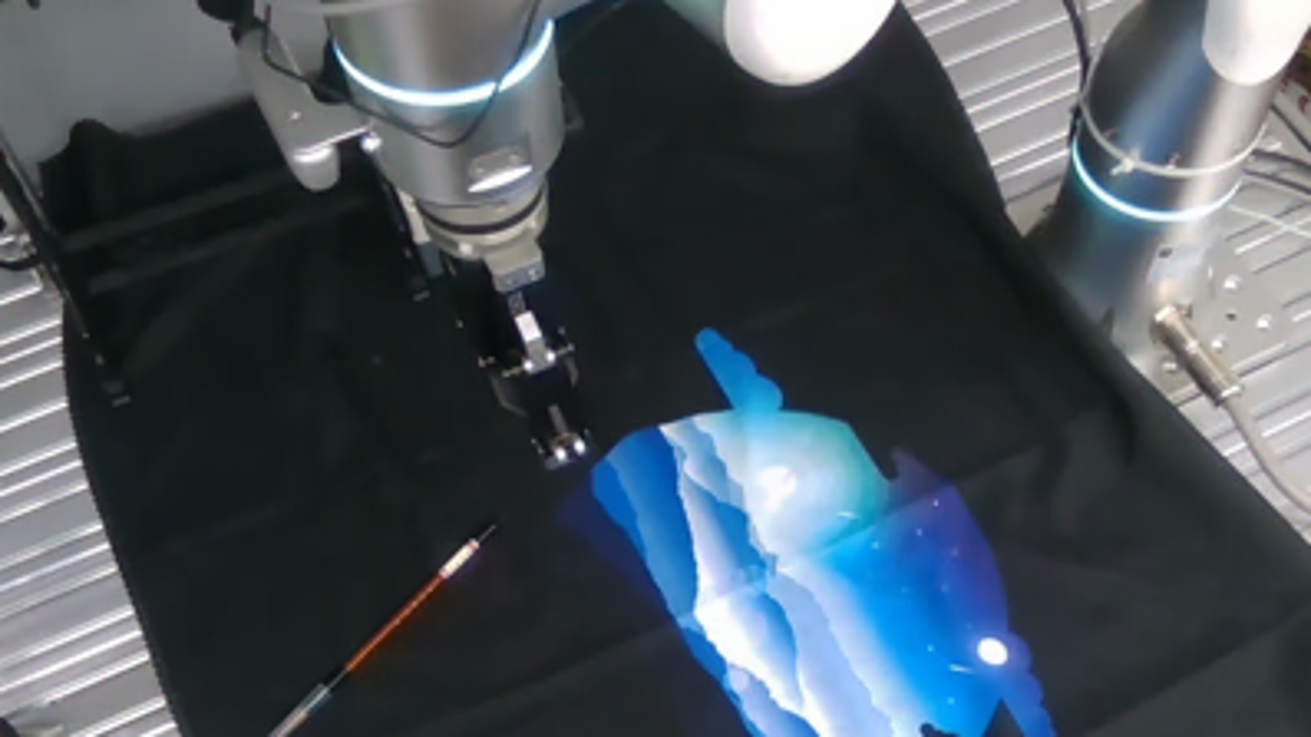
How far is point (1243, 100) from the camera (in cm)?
99.2
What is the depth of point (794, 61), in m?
0.645
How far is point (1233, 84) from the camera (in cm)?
97.3
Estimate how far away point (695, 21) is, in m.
0.655
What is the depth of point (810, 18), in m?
0.628
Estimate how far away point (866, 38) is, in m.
0.669
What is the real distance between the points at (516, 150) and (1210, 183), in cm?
54.4
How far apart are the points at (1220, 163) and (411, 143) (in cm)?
58.5
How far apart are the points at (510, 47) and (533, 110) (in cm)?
4.6
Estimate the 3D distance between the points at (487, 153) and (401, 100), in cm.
4.5
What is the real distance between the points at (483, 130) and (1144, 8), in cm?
48.3
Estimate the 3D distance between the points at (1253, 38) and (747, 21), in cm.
44.4
